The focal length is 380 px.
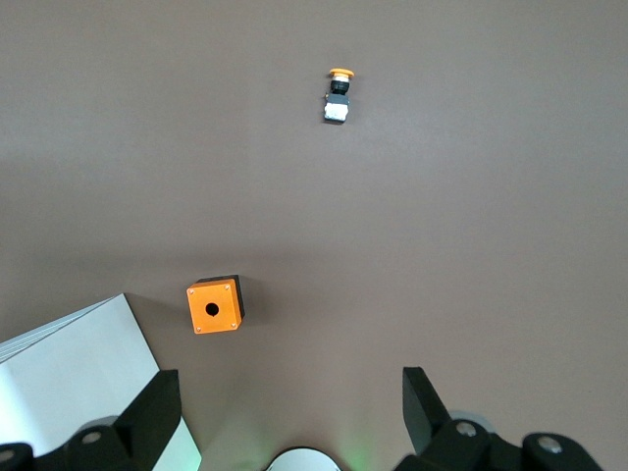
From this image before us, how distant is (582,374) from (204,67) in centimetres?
84.9

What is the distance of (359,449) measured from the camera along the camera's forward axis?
713mm

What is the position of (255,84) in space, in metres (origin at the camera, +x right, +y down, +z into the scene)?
(-0.099, -0.249, 0.620)

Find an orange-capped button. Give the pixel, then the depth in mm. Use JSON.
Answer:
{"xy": [340, 96], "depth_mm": 592}

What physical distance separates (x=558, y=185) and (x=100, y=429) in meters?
0.718

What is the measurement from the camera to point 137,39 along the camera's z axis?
2.014 ft

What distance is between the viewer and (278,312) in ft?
2.221

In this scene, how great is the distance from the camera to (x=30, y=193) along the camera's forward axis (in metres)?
0.654

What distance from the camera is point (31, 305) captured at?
2.237 ft

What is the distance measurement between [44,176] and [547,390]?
0.970m

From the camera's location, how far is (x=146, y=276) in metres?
0.671

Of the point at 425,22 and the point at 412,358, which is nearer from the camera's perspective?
the point at 425,22

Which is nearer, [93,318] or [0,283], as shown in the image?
[93,318]

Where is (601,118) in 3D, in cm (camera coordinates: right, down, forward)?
(46.6, -19.4, 61.5)

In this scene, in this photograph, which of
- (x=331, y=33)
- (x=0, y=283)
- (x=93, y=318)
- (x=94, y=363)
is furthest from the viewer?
(x=0, y=283)

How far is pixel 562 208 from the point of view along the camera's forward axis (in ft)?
2.092

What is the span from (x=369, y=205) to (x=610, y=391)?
1.825ft

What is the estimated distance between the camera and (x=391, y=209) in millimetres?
645
